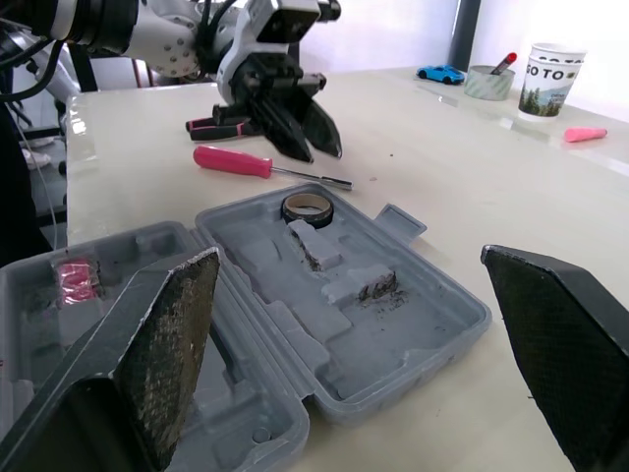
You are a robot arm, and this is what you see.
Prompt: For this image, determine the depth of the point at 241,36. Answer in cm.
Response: 29.3 cm.

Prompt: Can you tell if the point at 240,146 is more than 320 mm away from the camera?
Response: Yep.

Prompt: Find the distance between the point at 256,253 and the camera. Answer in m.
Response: 0.296 m.

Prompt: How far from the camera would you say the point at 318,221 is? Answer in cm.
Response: 31.4 cm.

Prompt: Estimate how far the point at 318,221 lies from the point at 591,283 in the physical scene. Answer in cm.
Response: 25.0 cm.

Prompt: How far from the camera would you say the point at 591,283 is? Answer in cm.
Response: 7.0 cm.

